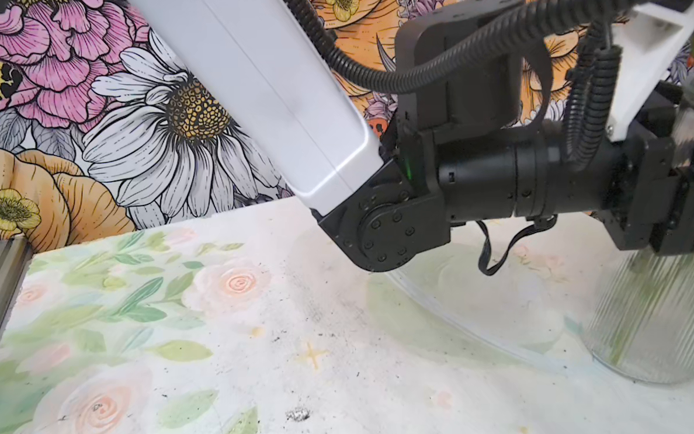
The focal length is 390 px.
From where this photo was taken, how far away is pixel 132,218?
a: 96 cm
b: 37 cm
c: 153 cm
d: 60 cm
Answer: d
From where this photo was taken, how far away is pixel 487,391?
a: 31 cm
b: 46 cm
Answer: a
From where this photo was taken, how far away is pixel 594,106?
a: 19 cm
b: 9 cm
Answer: a
